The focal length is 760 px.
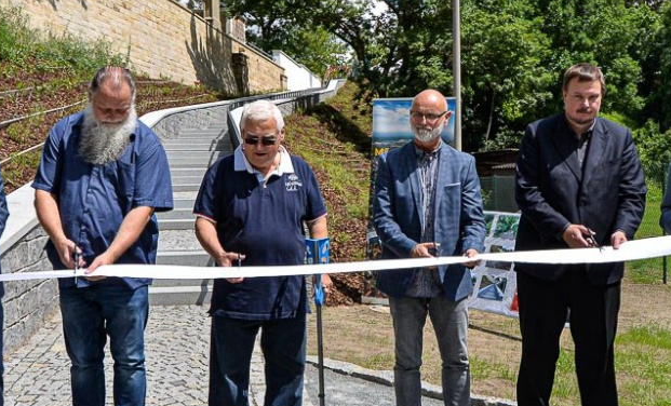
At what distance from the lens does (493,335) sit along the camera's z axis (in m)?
7.82

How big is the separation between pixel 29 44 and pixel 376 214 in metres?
14.5

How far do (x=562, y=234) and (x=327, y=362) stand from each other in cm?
272

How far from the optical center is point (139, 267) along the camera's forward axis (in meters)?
3.77

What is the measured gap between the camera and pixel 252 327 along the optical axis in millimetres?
3991

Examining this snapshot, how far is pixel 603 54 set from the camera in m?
44.0

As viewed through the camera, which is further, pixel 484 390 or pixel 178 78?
pixel 178 78

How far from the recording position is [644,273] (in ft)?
41.8

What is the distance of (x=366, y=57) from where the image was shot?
2914cm

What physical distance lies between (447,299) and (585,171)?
1021mm

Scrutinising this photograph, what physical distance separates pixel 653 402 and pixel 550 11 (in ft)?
135

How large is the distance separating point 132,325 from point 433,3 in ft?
87.0

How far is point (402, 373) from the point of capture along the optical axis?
14.0 ft

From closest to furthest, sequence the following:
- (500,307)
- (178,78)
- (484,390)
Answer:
(484,390), (500,307), (178,78)

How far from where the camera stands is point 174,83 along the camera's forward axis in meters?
26.5

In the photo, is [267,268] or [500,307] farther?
[500,307]

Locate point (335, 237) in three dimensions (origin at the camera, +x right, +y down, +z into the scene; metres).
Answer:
(0.00, 0.49, 10.99)

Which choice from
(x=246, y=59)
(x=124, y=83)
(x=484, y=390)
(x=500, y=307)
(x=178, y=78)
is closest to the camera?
(x=124, y=83)

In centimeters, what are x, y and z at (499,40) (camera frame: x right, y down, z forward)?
(601, -594, 2806)

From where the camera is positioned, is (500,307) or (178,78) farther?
(178,78)

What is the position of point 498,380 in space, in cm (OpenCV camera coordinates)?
(127, 138, 592)

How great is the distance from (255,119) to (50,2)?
71.1 feet

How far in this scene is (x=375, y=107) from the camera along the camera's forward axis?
28.7 feet
